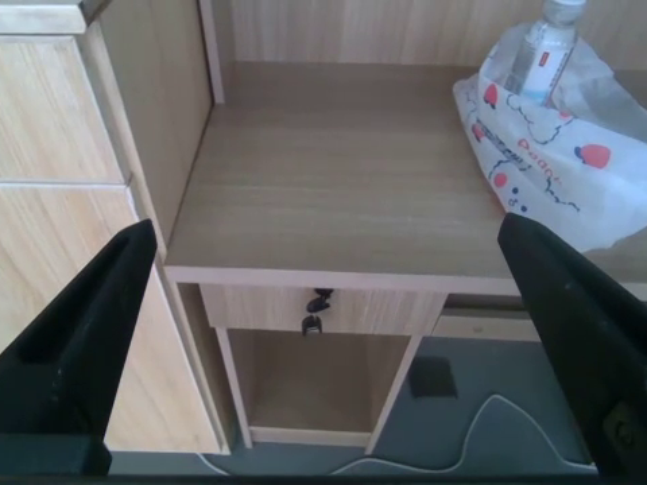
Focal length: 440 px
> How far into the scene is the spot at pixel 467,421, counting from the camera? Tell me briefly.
That's 39.9 inches.
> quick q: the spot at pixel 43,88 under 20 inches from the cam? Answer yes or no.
yes
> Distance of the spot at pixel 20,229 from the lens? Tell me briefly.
It's roughly 15.5 inches from the lens.
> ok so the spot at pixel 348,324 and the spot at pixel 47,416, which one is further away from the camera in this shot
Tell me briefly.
The more distant is the spot at pixel 348,324.
